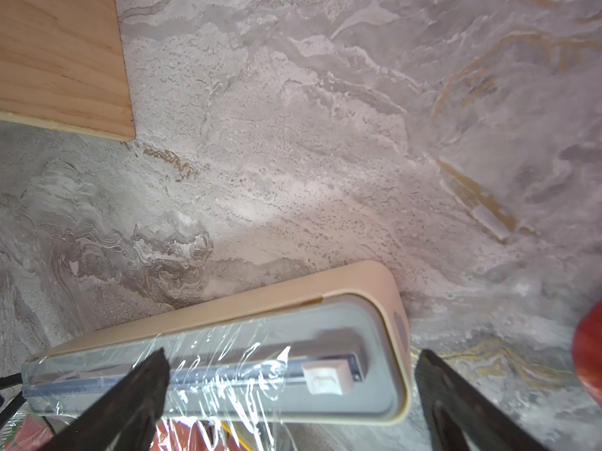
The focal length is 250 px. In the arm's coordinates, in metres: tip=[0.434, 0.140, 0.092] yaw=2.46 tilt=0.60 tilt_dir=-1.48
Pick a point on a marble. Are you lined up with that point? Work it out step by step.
Marble: at (427, 136)
Spot straight below the gripper: (304, 347)
Gap right in the image ≈ 0.046 m
Gap up in the image ≈ 0.093 m
Image right, in the arm's axes = (cos(yaw), sin(yaw)) = (cos(2.46), sin(2.46)) = (-0.777, 0.630)
Image up, in the arm's axes = (-sin(yaw), cos(yaw)) = (-0.630, -0.777)
Move = gap right × image right + gap up × image up = 0.046 × (-0.777, 0.630) + 0.093 × (-0.630, -0.777) = (-0.094, -0.043) m
Target = tip + move = (0.434, 0.140) + (-0.094, -0.043) = (0.340, 0.097) m
Length of the move = √((-0.094)² + (-0.043)²) = 0.103 m
Lined up (within 0.02 m)? 0.103 ≥ 0.02, so no
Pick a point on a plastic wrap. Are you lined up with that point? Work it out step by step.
Plastic wrap: at (231, 371)
Spot straight below the gripper: (304, 347)
Gap right in the image ≈ -0.038 m
Gap up in the image ≈ -0.021 m
Image right, in the arm's axes = (cos(yaw), sin(yaw)) = (cos(2.46), sin(2.46)) = (-0.777, 0.630)
Image up, in the arm's axes = (-sin(yaw), cos(yaw)) = (-0.630, -0.777)
Move = gap right × image right + gap up × image up = -0.038 × (-0.777, 0.630) + (-0.021) × (-0.630, -0.777) = (0.043, -0.008) m
Target = tip + move = (0.434, 0.140) + (0.043, -0.008) = (0.477, 0.132) m
Length of the move = √(0.043² + (-0.008)²) = 0.044 m
Lined up (within 0.02 m)? 0.044 ≥ 0.02, so no
